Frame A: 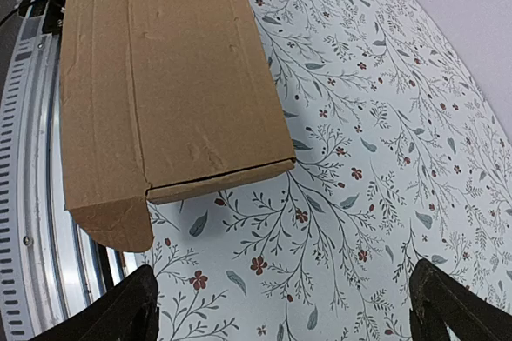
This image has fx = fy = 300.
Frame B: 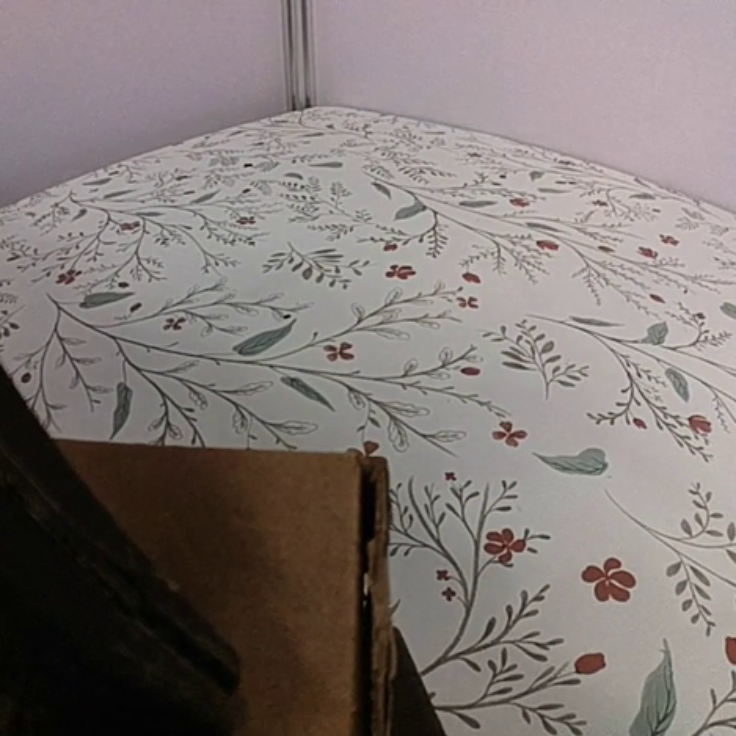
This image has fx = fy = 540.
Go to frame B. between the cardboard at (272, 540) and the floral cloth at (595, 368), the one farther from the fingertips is the floral cloth.
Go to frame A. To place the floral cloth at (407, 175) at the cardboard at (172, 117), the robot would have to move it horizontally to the left in the image.
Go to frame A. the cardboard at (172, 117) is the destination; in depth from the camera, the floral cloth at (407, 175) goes closer
